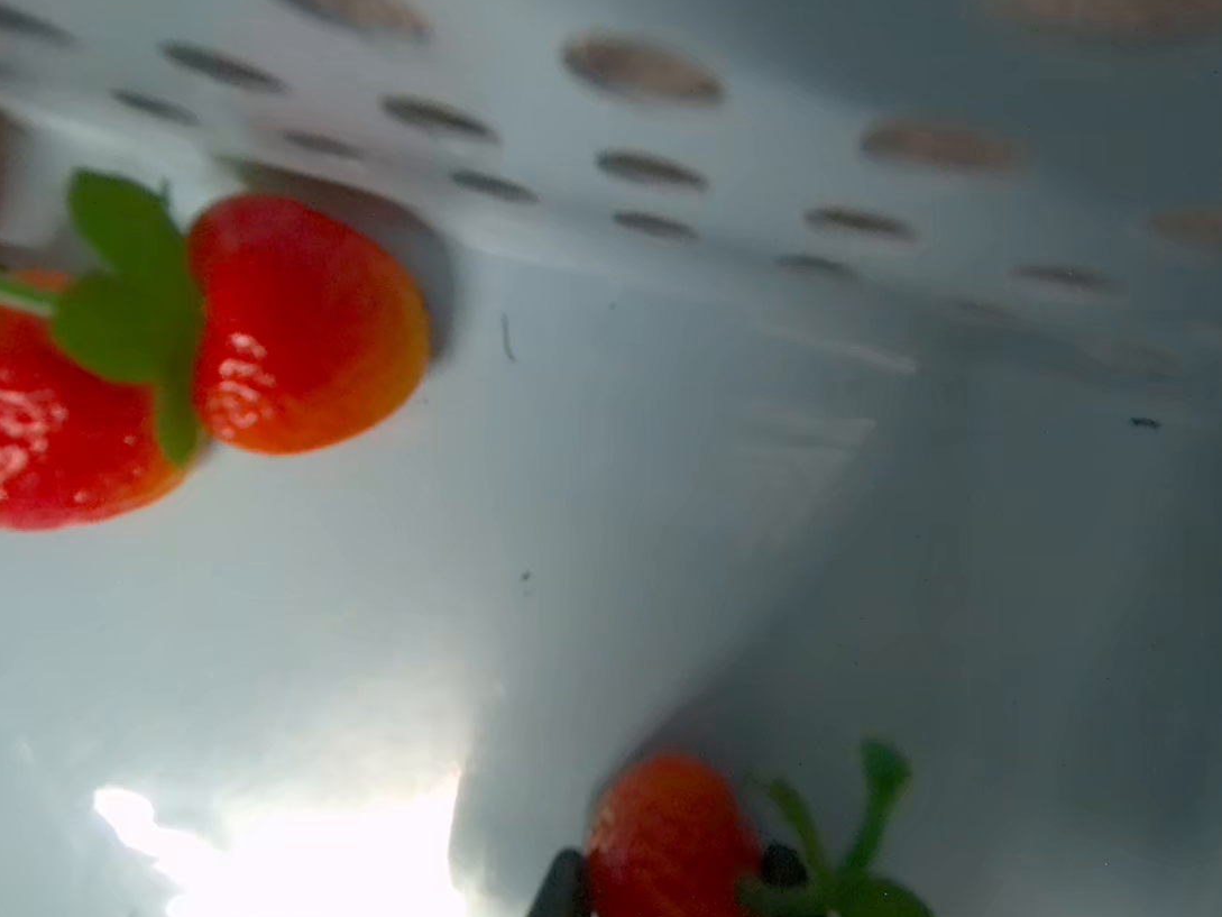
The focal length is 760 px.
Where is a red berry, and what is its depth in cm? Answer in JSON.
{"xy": [674, 847], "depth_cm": 8.3}
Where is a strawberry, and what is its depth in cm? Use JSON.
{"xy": [315, 347], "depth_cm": 7.4}
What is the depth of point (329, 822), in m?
0.096
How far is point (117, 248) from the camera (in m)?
0.078
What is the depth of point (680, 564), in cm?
9.2
